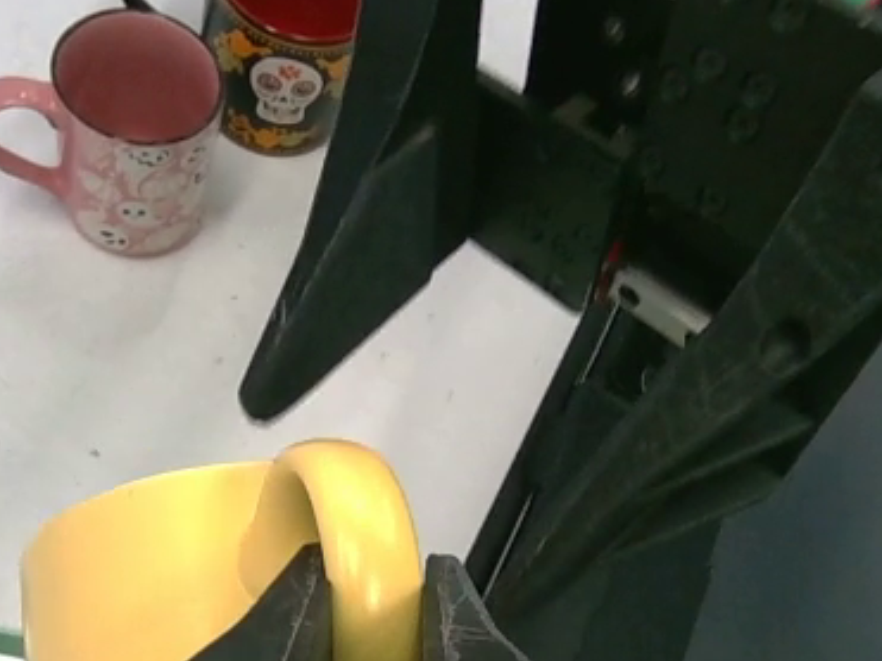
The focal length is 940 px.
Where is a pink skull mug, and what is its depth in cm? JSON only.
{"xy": [129, 96], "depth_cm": 50.1}
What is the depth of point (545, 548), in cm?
18.5
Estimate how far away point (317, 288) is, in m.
0.202
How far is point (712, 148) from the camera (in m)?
0.174
